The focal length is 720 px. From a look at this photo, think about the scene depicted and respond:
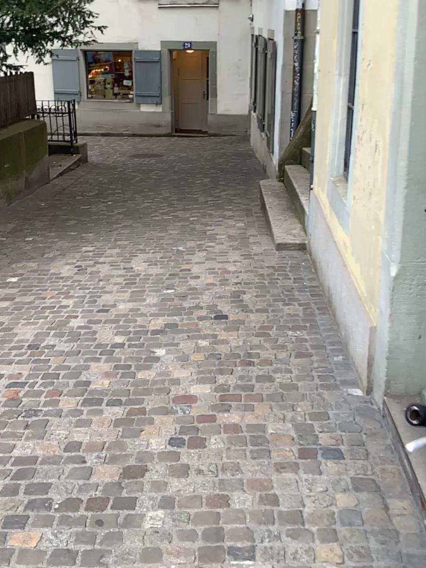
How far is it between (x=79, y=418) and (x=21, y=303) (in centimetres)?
186

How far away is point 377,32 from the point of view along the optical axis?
127 inches

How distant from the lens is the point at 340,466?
2840 millimetres

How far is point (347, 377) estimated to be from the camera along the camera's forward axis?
3.61m

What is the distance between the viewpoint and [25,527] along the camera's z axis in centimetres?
253

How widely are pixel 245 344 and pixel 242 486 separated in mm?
1412

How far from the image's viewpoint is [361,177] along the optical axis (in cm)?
359

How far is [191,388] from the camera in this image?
358 centimetres

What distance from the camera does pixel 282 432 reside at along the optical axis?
122 inches

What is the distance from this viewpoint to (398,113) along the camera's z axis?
2867 mm

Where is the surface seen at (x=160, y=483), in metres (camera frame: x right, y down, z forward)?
(-0.20, 0.76, 2.77)

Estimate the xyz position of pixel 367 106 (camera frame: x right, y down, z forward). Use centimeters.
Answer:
(74, -85, 343)

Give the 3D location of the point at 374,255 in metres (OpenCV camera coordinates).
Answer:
(0.76, -0.13, 3.40)

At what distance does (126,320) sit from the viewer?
14.9 ft
